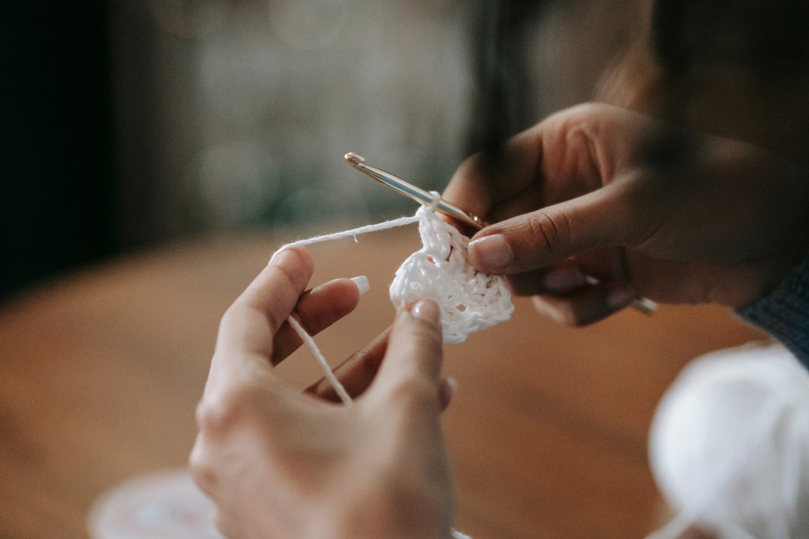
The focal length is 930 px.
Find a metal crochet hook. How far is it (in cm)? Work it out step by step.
Pixel: (455, 213)
Endpoints: (345, 156), (654, 309)
Size in pixels = √((654 - 345)² + (309 - 156)²) = 345 px
Actual size ≈ 13.5 cm
Distance from the camera = focal length × actual size / size in pixels = 930 × 13.5 / 345 = 36.4 cm
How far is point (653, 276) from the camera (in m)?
0.49
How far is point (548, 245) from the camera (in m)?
0.37
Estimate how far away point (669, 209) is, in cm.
39.4
